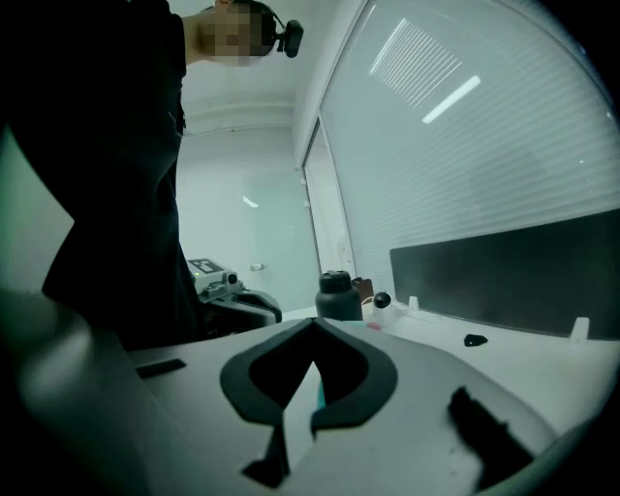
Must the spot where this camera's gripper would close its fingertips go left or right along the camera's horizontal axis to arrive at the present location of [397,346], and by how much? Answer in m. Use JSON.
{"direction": "right", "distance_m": 0.050}

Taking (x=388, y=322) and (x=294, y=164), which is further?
(x=294, y=164)

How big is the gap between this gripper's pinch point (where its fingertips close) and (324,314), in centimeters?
29.2

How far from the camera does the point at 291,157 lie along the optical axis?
72.48 inches

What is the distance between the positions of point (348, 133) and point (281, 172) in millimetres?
1263

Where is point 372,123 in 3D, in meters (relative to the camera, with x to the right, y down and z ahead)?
(0.287, -0.591, 0.542)

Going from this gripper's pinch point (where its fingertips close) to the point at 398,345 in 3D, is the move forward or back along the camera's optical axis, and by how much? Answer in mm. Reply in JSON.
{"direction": "back", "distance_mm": 47}

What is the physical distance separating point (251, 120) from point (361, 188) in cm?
208.5

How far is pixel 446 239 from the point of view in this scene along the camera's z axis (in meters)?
0.36

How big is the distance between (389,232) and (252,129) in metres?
2.36

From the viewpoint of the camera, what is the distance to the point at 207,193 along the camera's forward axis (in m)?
1.53

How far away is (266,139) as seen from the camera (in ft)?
5.80

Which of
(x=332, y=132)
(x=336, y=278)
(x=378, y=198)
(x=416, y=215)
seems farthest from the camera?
(x=332, y=132)

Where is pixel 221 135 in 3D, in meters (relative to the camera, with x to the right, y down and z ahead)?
(-1.306, -1.619, 1.592)

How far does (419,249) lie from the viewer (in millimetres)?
437

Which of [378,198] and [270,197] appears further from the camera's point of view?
[270,197]

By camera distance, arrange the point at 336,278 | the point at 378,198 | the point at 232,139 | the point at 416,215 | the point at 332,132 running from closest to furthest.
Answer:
1. the point at 336,278
2. the point at 416,215
3. the point at 378,198
4. the point at 332,132
5. the point at 232,139

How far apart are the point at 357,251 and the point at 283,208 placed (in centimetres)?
121.0

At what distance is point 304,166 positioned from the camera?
183.0 centimetres

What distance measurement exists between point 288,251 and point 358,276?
1042 mm

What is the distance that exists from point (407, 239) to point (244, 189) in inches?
71.28

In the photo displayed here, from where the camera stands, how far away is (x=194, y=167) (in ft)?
4.87

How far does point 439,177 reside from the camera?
0.34 metres

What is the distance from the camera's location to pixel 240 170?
5.432ft

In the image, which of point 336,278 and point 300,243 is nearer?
point 336,278

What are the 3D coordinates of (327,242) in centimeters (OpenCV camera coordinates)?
(18.3, -5.5, 168.2)

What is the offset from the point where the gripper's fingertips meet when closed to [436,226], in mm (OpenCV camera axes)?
(409, -122, 280)
